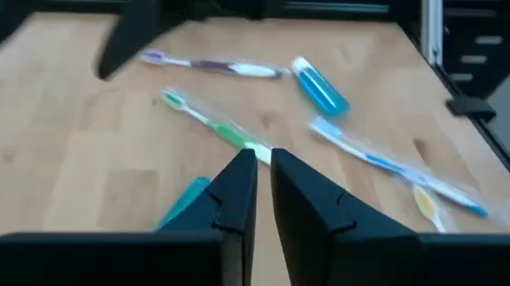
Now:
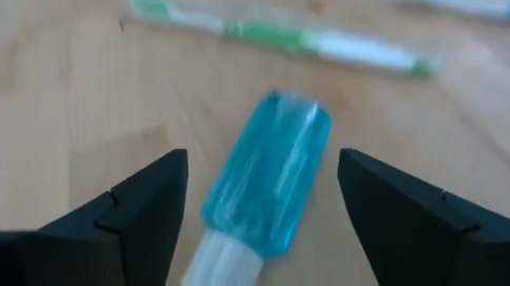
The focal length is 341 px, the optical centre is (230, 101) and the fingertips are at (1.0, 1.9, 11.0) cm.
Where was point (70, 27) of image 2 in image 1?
[125, 97]
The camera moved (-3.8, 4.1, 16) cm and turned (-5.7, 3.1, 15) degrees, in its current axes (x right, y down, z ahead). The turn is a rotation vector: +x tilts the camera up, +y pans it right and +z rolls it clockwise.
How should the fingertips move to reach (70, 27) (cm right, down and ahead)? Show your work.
Match in image 1: (125, 97)
Lens distortion: small
Without the rotation = (125, 97) rotated by (5.7, -3.1, -15) degrees = (103, 93)
Disparity in y = 93 - 27 = 66 px
Pixels from centre = 93 - 101 = -8 px
Depth = (focal length * move down - pixels from centre * move ahead) / disparity = (341 * 4.1 - (-8) * 16) / 66 = (1398.1 - (-128)) / 66 = 1526.1 / 66 = 23.1 cm
Right of the camera = (x - centre x) * depth / focal length = (70 - 230) * 23.1 / 341 = -10.8 cm
Down from the camera = (y - centre y) * depth / focal length = (27 - 101) * 23.1 / 341 = -5.0 cm
From the fingertips = (right, down, depth) - fingertips = (-10.8, -5.0, 23.1) - (1.0, 1.9, 11.0) = (-11.8, -6.9, 12.1) cm
Would closing now pinch that exact spot? no
